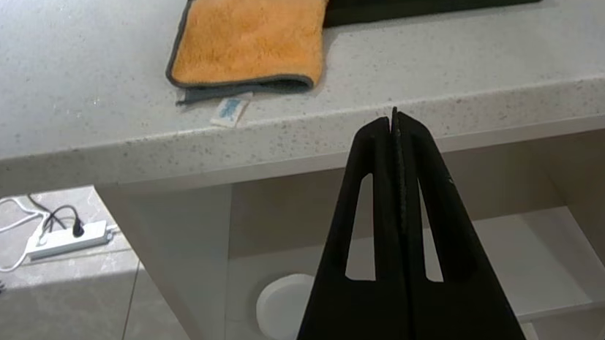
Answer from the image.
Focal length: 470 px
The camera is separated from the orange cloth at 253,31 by 0.411 metres.
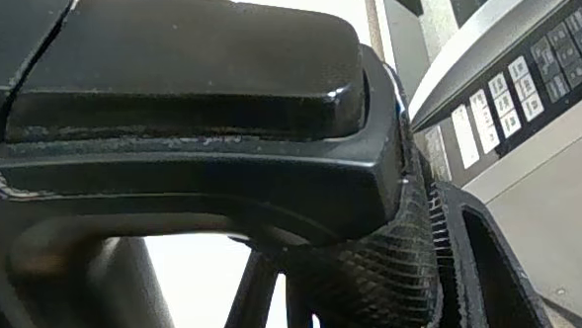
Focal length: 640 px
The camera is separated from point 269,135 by 0.082 metres.
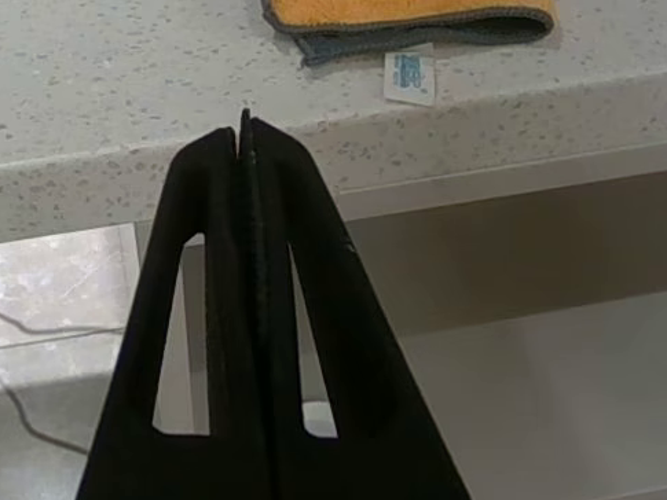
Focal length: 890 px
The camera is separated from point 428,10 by 0.377 metres.
